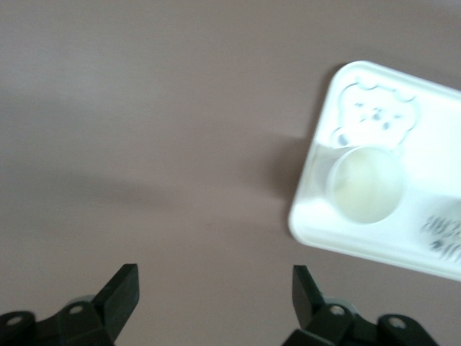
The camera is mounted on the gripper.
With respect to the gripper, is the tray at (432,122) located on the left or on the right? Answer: Right, as far as I can tell.
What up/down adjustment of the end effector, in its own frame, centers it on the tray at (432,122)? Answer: Move the gripper 11.2 cm up.
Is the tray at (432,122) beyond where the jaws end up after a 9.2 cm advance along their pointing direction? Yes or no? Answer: yes
